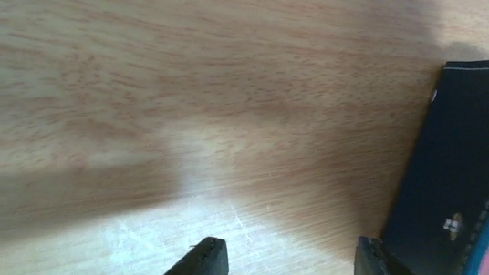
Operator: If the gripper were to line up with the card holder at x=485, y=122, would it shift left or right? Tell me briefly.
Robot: From what I can see, right.
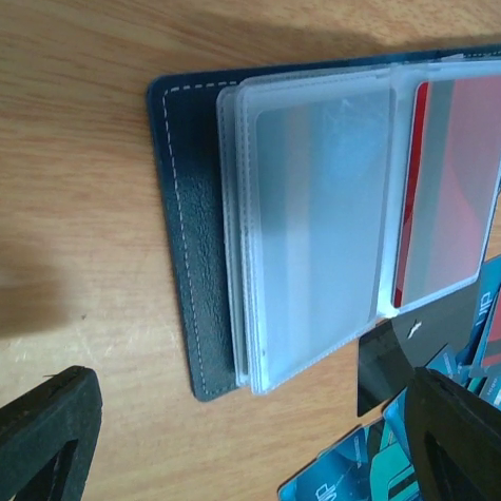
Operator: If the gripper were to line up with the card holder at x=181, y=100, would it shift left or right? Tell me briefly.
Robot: From what I can see, left.
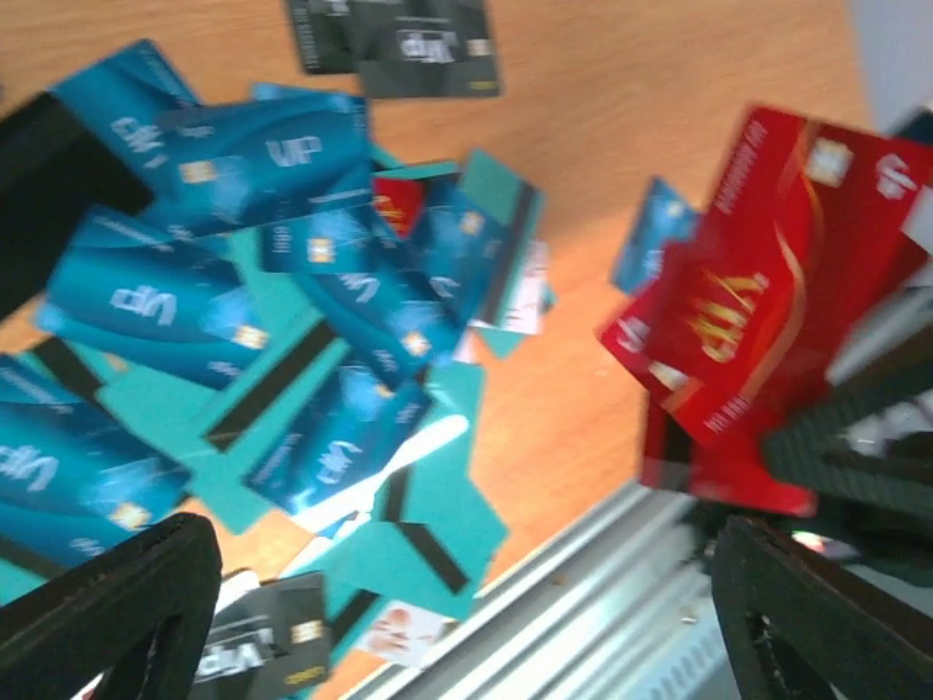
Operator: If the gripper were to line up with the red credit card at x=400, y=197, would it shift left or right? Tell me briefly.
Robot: From what I can see, left.
